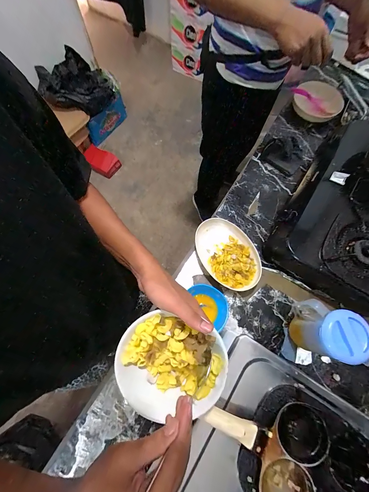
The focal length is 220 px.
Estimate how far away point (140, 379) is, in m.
0.30
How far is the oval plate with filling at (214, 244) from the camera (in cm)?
66.9
